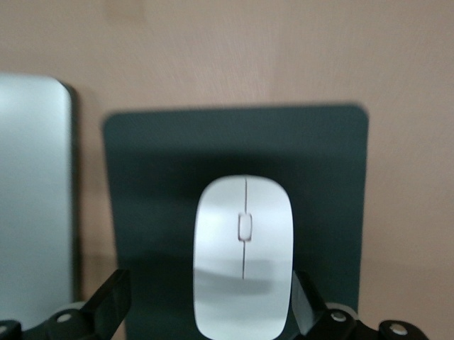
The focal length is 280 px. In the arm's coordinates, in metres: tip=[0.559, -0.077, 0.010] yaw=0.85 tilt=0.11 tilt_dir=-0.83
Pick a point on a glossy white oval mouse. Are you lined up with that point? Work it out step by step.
Glossy white oval mouse: at (243, 255)
Going straight down, the gripper lands at: (212, 271)
Error right in the image ≈ 0.019 m
Error up in the image ≈ 0.010 m
Image right, in the arm's axes = (cos(yaw), sin(yaw)) = (cos(0.85), sin(0.85)) = (0.660, 0.751)
Image up, in the arm's axes = (-sin(yaw), cos(yaw)) = (-0.751, 0.660)
Move = error right × image right + error up × image up = 0.019 × (0.660, 0.751) + 0.010 × (-0.751, 0.660) = (0.005, 0.021) m
Target = tip + move = (0.559, -0.077) + (0.005, 0.021) = (0.564, -0.056) m
Length of the move = √(0.005² + 0.021²) = 0.022 m
Lined up (within 0.02 m)? 0.022 ≥ 0.02, so no
